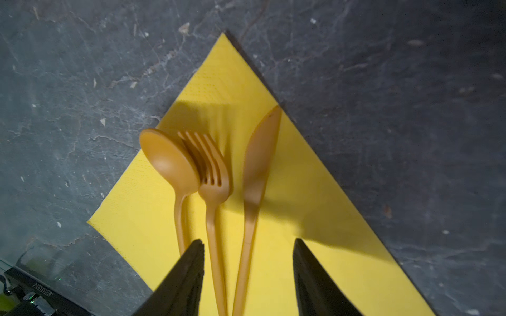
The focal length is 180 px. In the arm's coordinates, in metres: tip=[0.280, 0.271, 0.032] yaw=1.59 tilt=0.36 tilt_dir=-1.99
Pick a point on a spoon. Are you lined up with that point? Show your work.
Spoon: at (169, 161)
Where the gripper would land: (254, 231)
Error right in the image ≈ -0.047 m
Error up in the image ≈ 0.041 m
Image right, in the arm's axes = (cos(yaw), sin(yaw)) = (cos(1.59), sin(1.59)) = (-0.019, 1.000)
Image up, in the arm's axes = (-sin(yaw), cos(yaw)) = (-1.000, -0.019)
Move = error right * image right + error up * image up = -0.047 * (-0.019, 1.000) + 0.041 * (-1.000, -0.019) = (-0.040, -0.048) m
Goal = tip + move = (0.280, 0.271) + (-0.040, -0.048) = (0.240, 0.223) m
Length of the move = sqrt((-0.040)^2 + (-0.048)^2) = 0.062 m
Lined up (within 0.02 m)? 0.062 >= 0.02, so no
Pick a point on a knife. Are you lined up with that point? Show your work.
Knife: at (258, 164)
Where the gripper would land: (254, 231)
Error right in the image ≈ 0.002 m
Error up in the image ≈ 0.042 m
Image right, in the arm's axes = (cos(yaw), sin(yaw)) = (cos(1.59), sin(1.59)) = (-0.019, 1.000)
Image up, in the arm's axes = (-sin(yaw), cos(yaw)) = (-1.000, -0.019)
Move = error right * image right + error up * image up = 0.002 * (-0.019, 1.000) + 0.042 * (-1.000, -0.019) = (-0.042, 0.001) m
Goal = tip + move = (0.280, 0.271) + (-0.042, 0.001) = (0.238, 0.272) m
Length of the move = sqrt((-0.042)^2 + 0.001^2) = 0.042 m
Lined up (within 0.02 m)? 0.042 >= 0.02, so no
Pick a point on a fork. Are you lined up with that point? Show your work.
Fork: at (213, 175)
Where the gripper would land: (254, 231)
Error right in the image ≈ -0.023 m
Error up in the image ≈ 0.033 m
Image right, in the arm's axes = (cos(yaw), sin(yaw)) = (cos(1.59), sin(1.59)) = (-0.019, 1.000)
Image up, in the arm's axes = (-sin(yaw), cos(yaw)) = (-1.000, -0.019)
Move = error right * image right + error up * image up = -0.023 * (-0.019, 1.000) + 0.033 * (-1.000, -0.019) = (-0.033, -0.024) m
Goal = tip + move = (0.280, 0.271) + (-0.033, -0.024) = (0.247, 0.247) m
Length of the move = sqrt((-0.033)^2 + (-0.024)^2) = 0.041 m
Lined up (within 0.02 m)? 0.041 >= 0.02, so no
